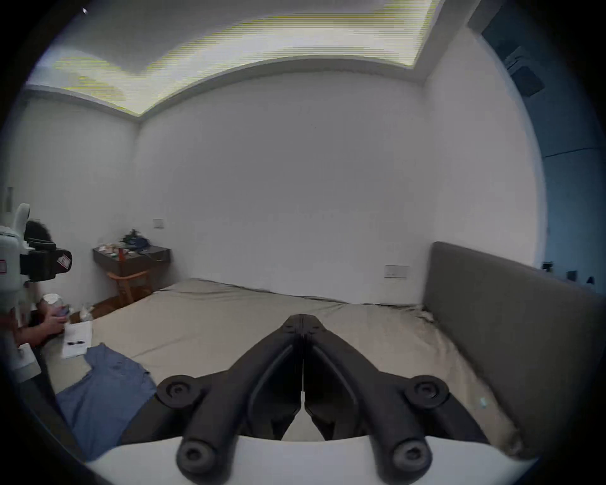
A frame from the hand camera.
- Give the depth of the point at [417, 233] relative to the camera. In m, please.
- Roughly 1.098 m.
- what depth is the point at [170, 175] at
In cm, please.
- Its depth is about 135.3 cm.
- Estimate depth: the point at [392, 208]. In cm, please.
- Looks like 111.2 cm.
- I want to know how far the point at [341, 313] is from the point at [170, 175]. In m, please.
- Looks like 1.906 m.
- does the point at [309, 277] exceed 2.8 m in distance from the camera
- No.
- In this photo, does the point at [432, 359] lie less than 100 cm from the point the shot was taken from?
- Yes.
